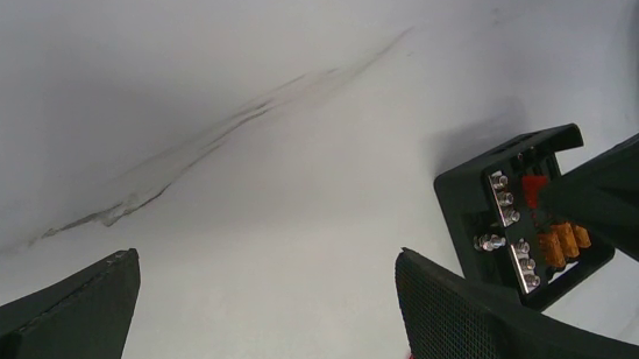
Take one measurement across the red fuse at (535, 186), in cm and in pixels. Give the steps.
True size ≈ 1.8 cm
Endpoints: (535, 175), (535, 208)
Size in pixels = 208 - 175 = 33 px
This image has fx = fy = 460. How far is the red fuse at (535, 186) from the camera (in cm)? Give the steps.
Depth = focal length × true size / size in pixels = 460 × 1.8 / 33 = 25.1 cm
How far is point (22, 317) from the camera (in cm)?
9.2
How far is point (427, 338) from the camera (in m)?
0.116
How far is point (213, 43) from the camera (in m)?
0.213
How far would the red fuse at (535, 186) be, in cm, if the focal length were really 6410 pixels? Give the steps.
Depth = focal length × true size / size in pixels = 6410 × 1.8 / 33 = 349.6 cm
